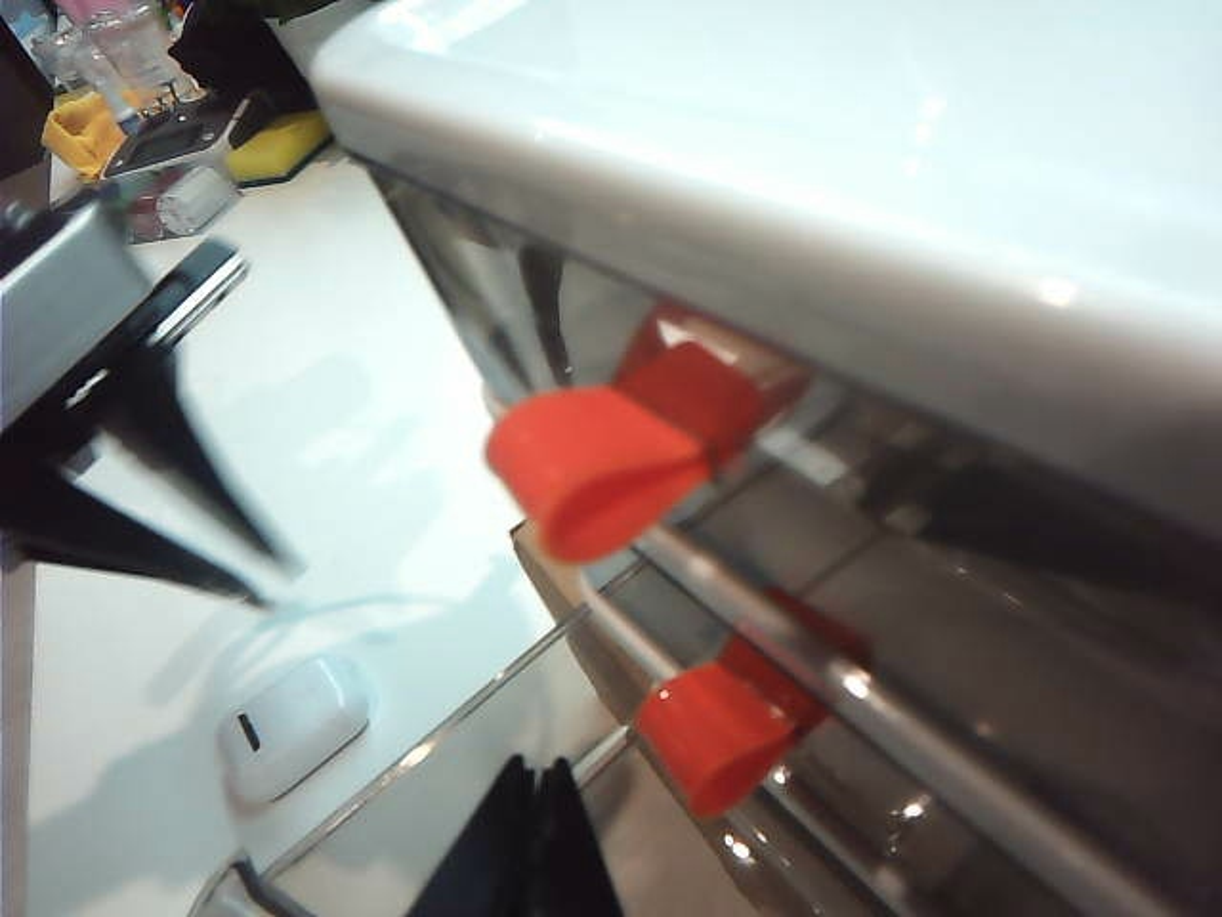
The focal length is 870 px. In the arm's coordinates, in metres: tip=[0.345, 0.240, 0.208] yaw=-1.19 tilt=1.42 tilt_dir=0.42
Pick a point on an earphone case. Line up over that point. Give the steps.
Earphone case: at (293, 726)
Going straight down, the gripper lands: below the image
Gap right in the image ≈ -0.182 m
Gap up in the image ≈ 0.151 m
Image right, in the arm's axes = (cos(yaw), sin(yaw)) = (cos(-1.19), sin(-1.19)) = (0.372, -0.928)
Image up, in the arm's axes = (-sin(yaw), cos(yaw)) = (0.928, 0.372)
Move = gap right × image right + gap up × image up = -0.182 × (0.372, -0.928) + 0.151 × (0.928, 0.372) = (0.072, 0.225) m
Goal = tip + move = (0.345, 0.240) + (0.072, 0.225) = (0.417, 0.465) m
Length of the move = √(0.072² + 0.225²) = 0.236 m
Lined up before moving (within 0.02 m)? 0.236 ≥ 0.02, so no
